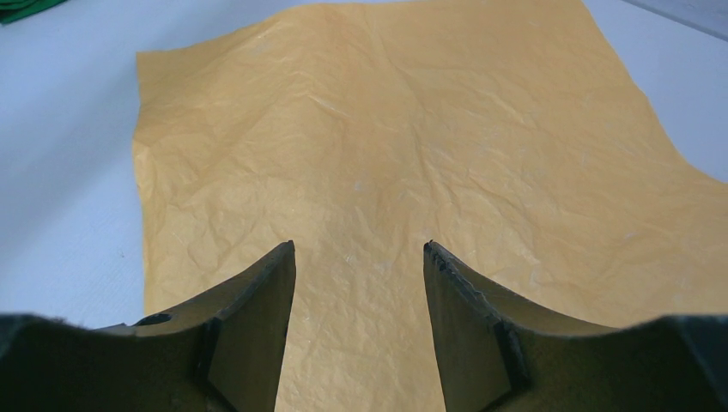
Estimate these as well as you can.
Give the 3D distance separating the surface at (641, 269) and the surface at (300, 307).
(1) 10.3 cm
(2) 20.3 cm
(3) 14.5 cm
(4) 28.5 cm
4
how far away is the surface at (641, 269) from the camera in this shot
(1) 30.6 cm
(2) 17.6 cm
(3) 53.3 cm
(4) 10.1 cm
1
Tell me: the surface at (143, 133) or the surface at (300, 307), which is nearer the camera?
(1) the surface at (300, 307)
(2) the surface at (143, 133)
1
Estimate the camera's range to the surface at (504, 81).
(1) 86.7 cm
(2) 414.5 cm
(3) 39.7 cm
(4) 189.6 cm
3
